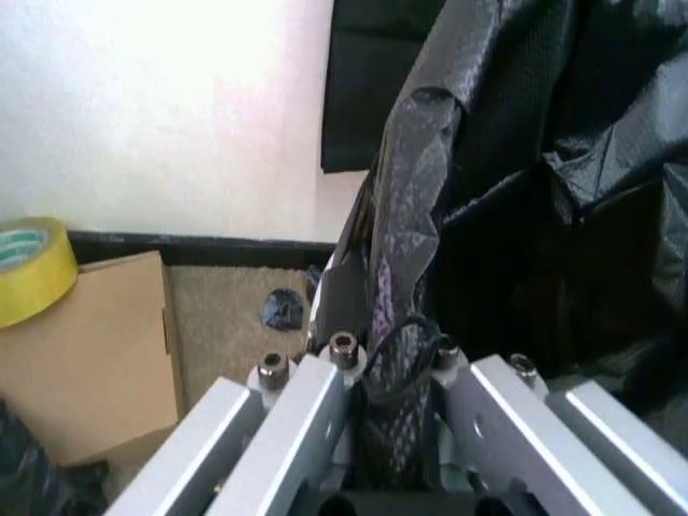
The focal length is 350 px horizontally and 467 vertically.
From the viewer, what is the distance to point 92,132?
36.9 cm

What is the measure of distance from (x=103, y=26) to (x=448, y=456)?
37.6 cm

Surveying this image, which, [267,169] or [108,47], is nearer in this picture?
[108,47]

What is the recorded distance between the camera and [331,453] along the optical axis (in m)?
0.085

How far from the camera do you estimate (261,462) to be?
6.2cm

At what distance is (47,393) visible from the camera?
37.6cm

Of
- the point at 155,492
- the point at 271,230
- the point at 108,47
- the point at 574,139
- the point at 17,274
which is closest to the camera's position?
the point at 155,492

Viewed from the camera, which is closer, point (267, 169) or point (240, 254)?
point (267, 169)

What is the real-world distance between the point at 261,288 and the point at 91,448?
259 millimetres

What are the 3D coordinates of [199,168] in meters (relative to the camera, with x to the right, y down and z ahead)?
(-0.172, -0.085, 0.416)

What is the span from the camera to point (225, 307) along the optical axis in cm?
52.4

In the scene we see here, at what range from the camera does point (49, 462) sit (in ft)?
1.073

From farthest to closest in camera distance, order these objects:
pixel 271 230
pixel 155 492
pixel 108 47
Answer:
1. pixel 271 230
2. pixel 108 47
3. pixel 155 492

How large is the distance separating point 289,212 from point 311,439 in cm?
43.2

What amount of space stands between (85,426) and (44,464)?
0.166 ft

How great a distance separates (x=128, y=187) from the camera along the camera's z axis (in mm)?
424

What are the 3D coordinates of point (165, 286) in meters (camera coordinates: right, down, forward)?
(-0.245, 0.025, 0.477)

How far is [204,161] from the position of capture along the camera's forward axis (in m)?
0.412

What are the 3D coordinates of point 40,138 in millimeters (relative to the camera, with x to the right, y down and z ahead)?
(-324, -100, 366)

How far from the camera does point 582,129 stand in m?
0.129

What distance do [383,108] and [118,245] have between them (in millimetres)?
386
